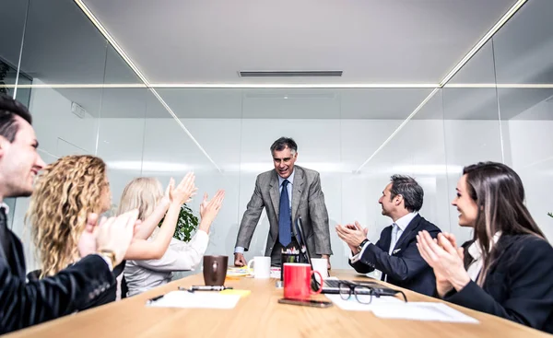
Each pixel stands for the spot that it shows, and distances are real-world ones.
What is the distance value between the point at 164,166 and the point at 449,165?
3.49 meters

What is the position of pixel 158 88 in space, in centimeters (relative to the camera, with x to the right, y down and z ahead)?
(-149, -101, 470)

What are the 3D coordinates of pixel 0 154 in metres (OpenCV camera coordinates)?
(-0.74, -0.04, 1.00)

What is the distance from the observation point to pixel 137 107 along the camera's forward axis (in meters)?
4.53

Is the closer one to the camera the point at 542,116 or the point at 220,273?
the point at 220,273

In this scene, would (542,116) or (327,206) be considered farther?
(327,206)

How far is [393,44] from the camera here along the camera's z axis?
3.53 m

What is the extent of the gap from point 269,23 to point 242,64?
2.77ft

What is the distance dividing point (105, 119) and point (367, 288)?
10.8ft

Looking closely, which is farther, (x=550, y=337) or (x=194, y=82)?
(x=194, y=82)

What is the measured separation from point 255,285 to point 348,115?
12.0 ft

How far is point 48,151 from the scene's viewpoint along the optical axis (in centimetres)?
261

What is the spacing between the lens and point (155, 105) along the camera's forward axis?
475 centimetres

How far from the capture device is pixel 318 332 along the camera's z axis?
680mm

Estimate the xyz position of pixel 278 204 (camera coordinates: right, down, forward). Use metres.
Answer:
(0.02, 0.31, 3.22)

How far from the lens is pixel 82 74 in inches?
130

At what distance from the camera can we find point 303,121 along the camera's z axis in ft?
15.8

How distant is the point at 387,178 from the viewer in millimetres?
4676

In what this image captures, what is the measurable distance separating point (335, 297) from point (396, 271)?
93 centimetres

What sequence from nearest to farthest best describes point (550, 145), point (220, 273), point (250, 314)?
point (250, 314) < point (220, 273) < point (550, 145)

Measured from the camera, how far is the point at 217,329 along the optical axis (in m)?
0.67

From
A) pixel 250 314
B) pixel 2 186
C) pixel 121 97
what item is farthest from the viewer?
pixel 121 97

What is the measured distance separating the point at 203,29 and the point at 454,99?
2888mm
